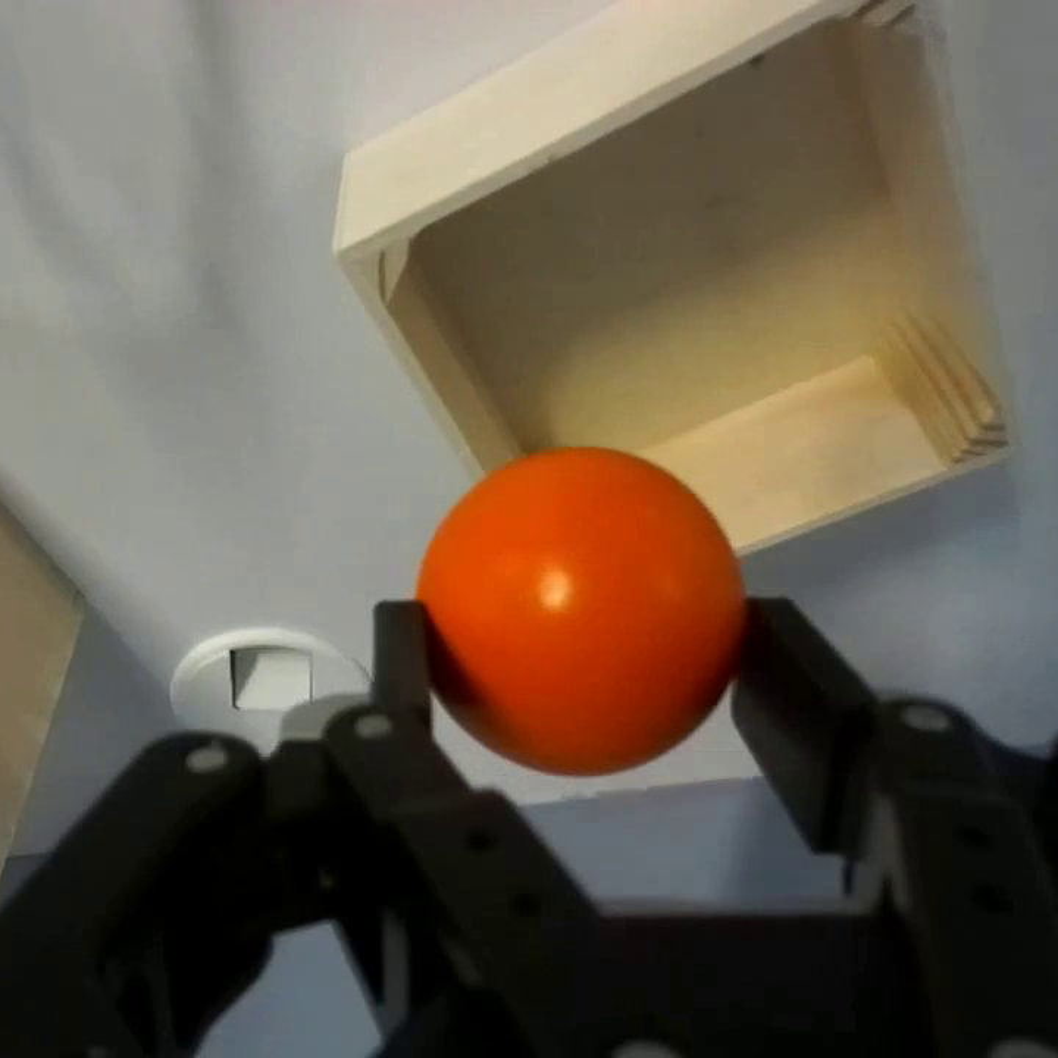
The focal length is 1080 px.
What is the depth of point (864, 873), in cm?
11.5
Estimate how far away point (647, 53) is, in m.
0.23
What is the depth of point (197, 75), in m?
0.28
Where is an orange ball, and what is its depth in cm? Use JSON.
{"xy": [576, 588], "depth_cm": 15.1}
